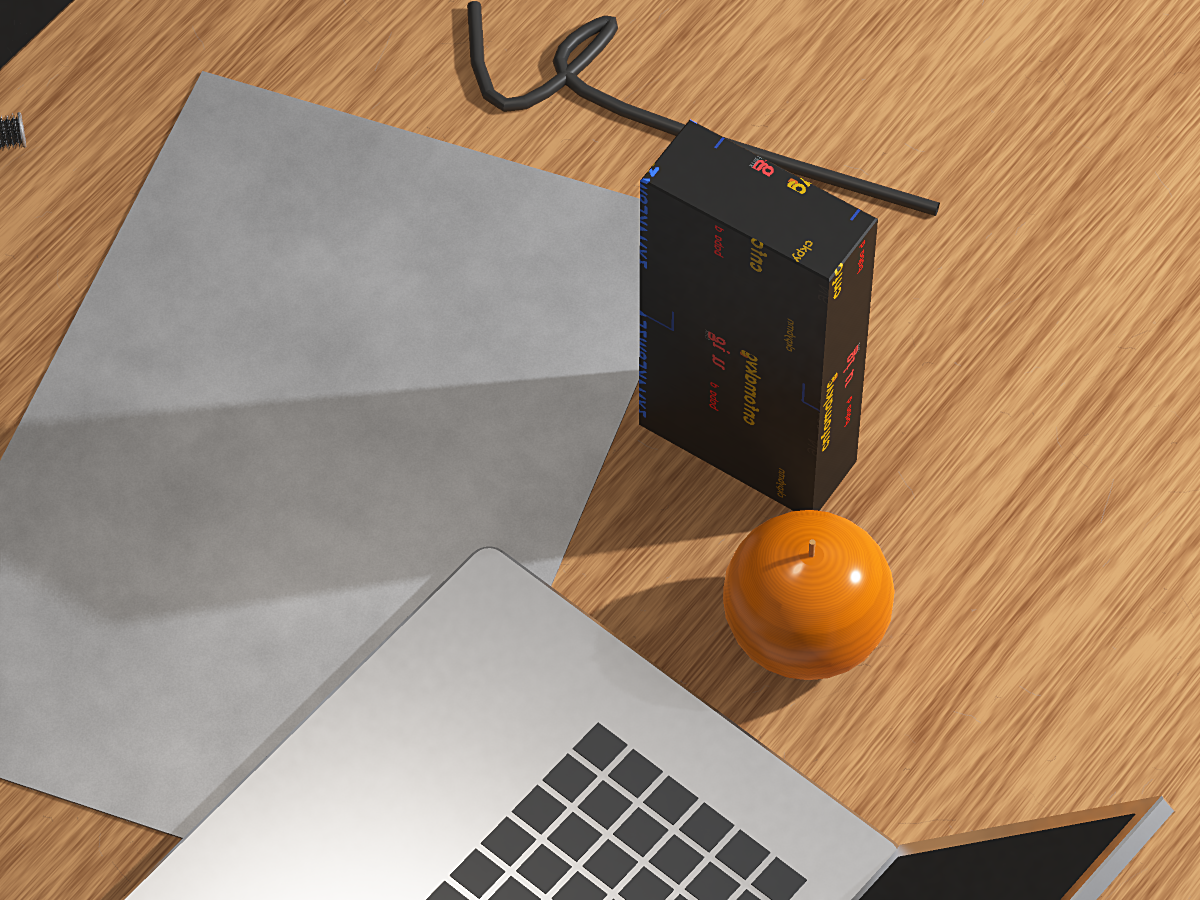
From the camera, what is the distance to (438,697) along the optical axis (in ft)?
5.614

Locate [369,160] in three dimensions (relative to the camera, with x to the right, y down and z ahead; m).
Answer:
(-0.104, -0.131, 1.873)

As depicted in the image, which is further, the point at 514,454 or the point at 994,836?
the point at 514,454

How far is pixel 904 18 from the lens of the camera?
191.6 cm

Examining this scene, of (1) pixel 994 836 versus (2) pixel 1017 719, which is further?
(2) pixel 1017 719

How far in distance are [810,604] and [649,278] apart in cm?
14.9

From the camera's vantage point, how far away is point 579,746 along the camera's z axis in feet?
5.569

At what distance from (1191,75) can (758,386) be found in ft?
1.029

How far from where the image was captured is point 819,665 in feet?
5.555

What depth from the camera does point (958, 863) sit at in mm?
1595

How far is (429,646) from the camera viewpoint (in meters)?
1.724

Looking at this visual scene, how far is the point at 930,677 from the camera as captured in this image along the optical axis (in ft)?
5.677

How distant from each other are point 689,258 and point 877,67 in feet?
0.887

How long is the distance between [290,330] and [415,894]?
28.8cm

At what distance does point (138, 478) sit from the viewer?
178.3cm

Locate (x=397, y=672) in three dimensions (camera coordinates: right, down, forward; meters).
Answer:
(-0.084, 0.092, 1.718)

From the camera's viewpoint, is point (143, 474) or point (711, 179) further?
point (143, 474)

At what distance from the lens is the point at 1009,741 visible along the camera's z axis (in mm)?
1714

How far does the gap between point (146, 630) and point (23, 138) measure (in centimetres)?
25.5

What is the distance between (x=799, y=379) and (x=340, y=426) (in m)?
0.224

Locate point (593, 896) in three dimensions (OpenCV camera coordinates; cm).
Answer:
(-0.3, 17.9, 166.1)
